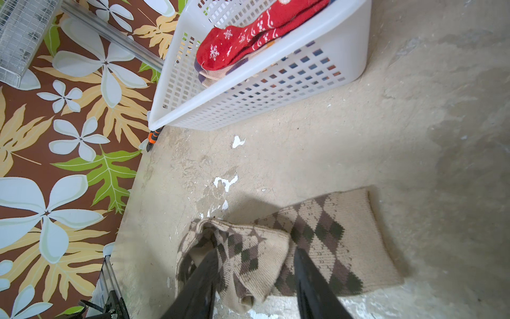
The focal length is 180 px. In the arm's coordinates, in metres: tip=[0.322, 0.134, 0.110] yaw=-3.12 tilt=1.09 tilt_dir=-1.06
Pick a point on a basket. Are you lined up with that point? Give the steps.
Basket: pixel (316, 59)
Going straight down, the gripper lands at: (328, 256)
Gap right in the picture ≈ 0.043 m (measured parallel to the ground, though from here the point appears left of the landing spot)
Gap up in the picture ≈ 0.135 m
Picture right, in the arm's axes = (cos(yaw), sin(yaw)) = (cos(-3.12), sin(-3.12)) = (-1.000, -0.022)
Picture up, in the arm's axes = (-sin(yaw), cos(yaw)) = (0.022, -1.000)
Move = gap right * picture right + gap up * picture up = 0.043 * (-1.000, -0.022) + 0.135 * (0.022, -1.000) = (-0.040, -0.136) m
Target = tip + move = (0.322, 0.134) + (-0.040, -0.136) = (0.282, -0.002) m
Distance to move = sqrt((-0.040)^2 + (-0.136)^2) = 0.142 m
Lined up (within 0.02 m)? 0.142 >= 0.02, so no
